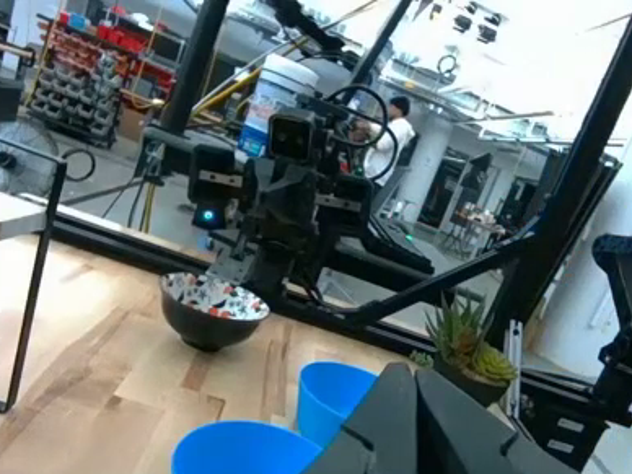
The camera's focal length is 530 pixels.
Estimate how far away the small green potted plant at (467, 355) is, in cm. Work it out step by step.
Real span: about 18.3 cm
Endpoints: (443, 306), (492, 403)
Span in the image = sqrt((492 - 443)^2 + (403 - 306)^2) = 109 px
Depth = focal length * real span / span in the image = 530 * 18.3 / 109 = 89.0 cm
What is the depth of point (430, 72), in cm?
507.7
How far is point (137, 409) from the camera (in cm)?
51.9
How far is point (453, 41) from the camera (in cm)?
504.3
